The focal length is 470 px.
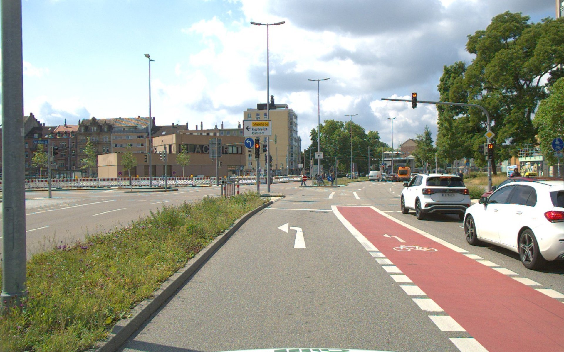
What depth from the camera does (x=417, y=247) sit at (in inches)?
397

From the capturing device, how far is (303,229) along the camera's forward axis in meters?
12.9

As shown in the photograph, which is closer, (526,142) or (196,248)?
(196,248)

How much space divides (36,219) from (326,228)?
32.9 feet

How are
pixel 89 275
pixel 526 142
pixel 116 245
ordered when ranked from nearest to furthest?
pixel 89 275 < pixel 116 245 < pixel 526 142

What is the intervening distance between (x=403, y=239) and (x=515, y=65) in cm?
4982

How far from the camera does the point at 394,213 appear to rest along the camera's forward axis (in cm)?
1878

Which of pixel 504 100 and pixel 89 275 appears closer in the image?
pixel 89 275

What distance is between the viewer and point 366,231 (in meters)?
12.7

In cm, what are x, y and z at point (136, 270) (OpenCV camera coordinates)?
(-201, 123, 632)

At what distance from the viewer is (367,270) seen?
761 cm

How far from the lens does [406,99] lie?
27365 mm

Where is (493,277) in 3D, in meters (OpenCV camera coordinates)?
(3.13, 1.50, 7.19)

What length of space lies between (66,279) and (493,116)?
6332cm

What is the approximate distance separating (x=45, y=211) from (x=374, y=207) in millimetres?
14436

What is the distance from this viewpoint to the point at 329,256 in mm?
8779

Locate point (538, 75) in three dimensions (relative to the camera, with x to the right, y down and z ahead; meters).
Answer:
(27.83, -10.27, 52.44)

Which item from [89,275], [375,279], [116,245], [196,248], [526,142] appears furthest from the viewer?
[526,142]

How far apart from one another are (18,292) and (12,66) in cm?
206

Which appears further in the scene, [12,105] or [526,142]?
[526,142]

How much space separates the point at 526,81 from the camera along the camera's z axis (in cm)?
5534

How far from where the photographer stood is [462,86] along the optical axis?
5962 cm

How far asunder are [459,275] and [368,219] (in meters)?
9.16
